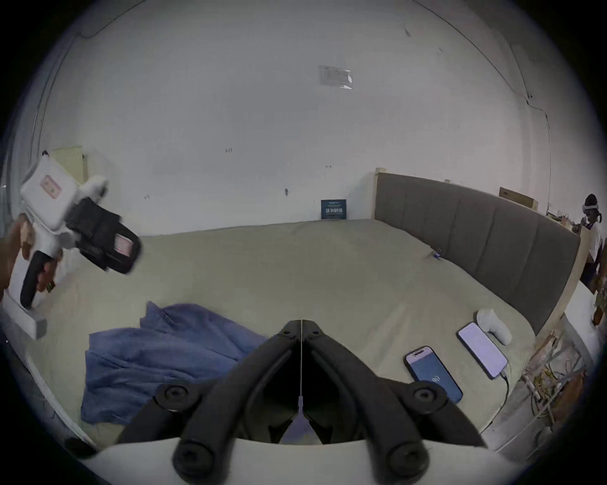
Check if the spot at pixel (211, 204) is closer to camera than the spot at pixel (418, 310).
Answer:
no
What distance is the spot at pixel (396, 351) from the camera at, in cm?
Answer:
28.6 cm
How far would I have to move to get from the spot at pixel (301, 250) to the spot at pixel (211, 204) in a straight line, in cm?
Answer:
68.4 cm
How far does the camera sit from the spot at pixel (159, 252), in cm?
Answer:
71.3 cm
